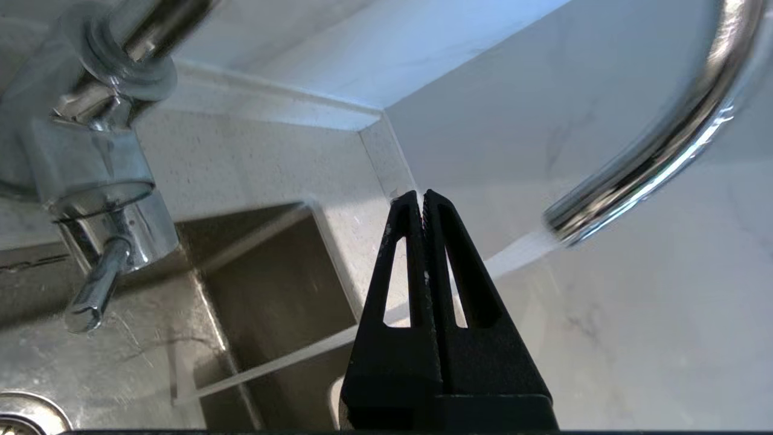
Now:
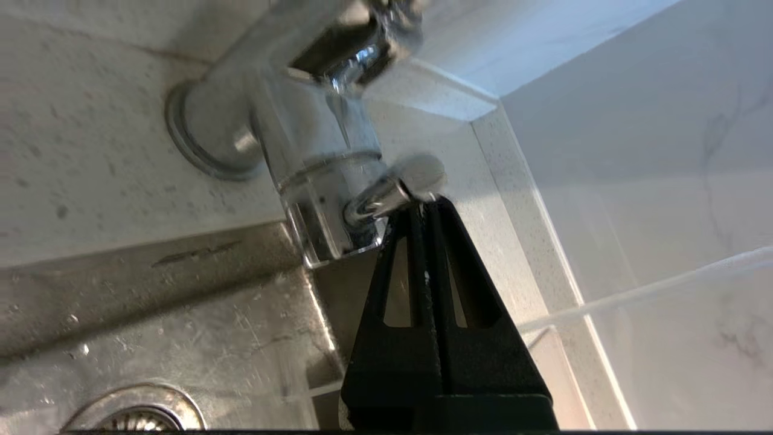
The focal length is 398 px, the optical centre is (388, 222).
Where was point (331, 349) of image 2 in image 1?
[222, 349]
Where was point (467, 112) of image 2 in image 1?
[349, 123]
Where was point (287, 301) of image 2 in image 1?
[174, 304]
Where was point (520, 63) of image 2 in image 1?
[388, 79]
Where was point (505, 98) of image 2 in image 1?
[388, 109]
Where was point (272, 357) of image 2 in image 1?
[154, 360]
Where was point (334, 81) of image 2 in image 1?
[96, 122]
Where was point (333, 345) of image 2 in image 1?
[224, 346]
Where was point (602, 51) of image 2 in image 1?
[466, 68]
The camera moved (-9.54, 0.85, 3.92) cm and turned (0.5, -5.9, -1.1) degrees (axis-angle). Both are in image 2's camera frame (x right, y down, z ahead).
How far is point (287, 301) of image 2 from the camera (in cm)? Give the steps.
In image 1: (174, 304)
Lens distortion: small
Corrected for the turn = (174, 304) rotated by (-0.5, 5.9, 1.1) degrees = (222, 300)
Parallax in x = 222 - 287 = -65 px
Pixels from centre = 222 - 388 = -166 px
Depth = (focal length * move right - pixels from centre * move ahead) / parallax = (398 * (-9.54) - (-166) * 3.92) / (-65) = (-3796.92 - (-650.72)) / (-65) = -3146.2 / (-65) = 48.4 cm
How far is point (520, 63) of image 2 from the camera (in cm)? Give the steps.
In image 1: (388, 79)
Lens distortion: small
Corrected for the turn = (388, 79) rotated by (-0.5, 5.9, 1.1) degrees = (432, 83)
Parallax in x = 432 - 520 = -88 px
Pixels from centre = 432 - 388 = 44 px
Depth = (focal length * move right - pixels from centre * move ahead) / parallax = (398 * (-9.54) - 44 * 3.92) / (-88) = (-3796.92 - 172.48) / (-88) = -3969.4 / (-88) = 45.1 cm
